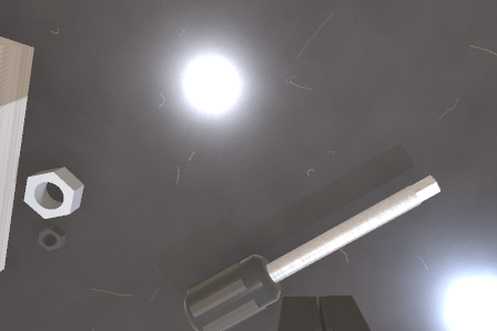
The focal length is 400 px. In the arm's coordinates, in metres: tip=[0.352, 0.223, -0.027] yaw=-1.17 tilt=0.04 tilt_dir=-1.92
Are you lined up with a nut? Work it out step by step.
Nut: pixel (46, 201)
Spot straight below the gripper: (304, 262)
Offset right in the image ≈ -0.113 m
Offset up in the image ≈ 0.028 m
Image right, in the arm's axes = (cos(yaw), sin(yaw)) = (cos(-1.17), sin(-1.17)) = (0.390, -0.921)
Image up, in the arm's axes = (-sin(yaw), cos(yaw)) = (0.921, 0.390)
Move = offset right * image right + offset up * image up = -0.113 * (0.390, -0.921) + 0.028 * (0.921, 0.390) = (-0.018, 0.115) m
Goal = tip + move = (0.352, 0.223) + (-0.018, 0.115) = (0.334, 0.338) m
Distance to move = sqrt((-0.018)^2 + 0.115^2) = 0.116 m
Lined up (within 0.02 m)? 0.116 >= 0.02, so no
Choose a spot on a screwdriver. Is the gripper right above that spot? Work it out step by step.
Screwdriver: pixel (261, 277)
Spot straight below the gripper: (304, 262)
Offset right in the image ≈ -0.019 m
Offset up in the image ≈ -0.004 m
Image right, in the arm's axes = (cos(yaw), sin(yaw)) = (cos(-1.17), sin(-1.17)) = (0.390, -0.921)
Image up, in the arm's axes = (-sin(yaw), cos(yaw)) = (0.921, 0.390)
Move = offset right * image right + offset up * image up = -0.019 * (0.390, -0.921) + (-0.004) * (0.921, 0.390) = (-0.011, 0.016) m
Goal = tip + move = (0.352, 0.223) + (-0.011, 0.016) = (0.341, 0.239) m
Distance to move = sqrt((-0.011)^2 + 0.016^2) = 0.019 m
Lined up (within 0.02 m)? 0.019 < 0.02, so yes
